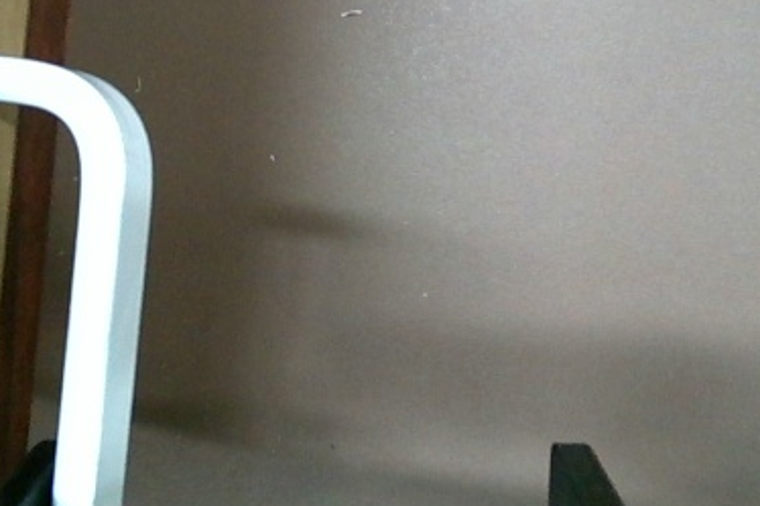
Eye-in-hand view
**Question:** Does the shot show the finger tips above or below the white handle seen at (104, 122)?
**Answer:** below

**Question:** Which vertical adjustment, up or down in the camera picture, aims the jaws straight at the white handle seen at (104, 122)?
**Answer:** up

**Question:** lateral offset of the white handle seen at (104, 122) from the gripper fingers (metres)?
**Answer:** left by 0.033 meters

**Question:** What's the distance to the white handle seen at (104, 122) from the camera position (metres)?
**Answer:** 0.127 meters

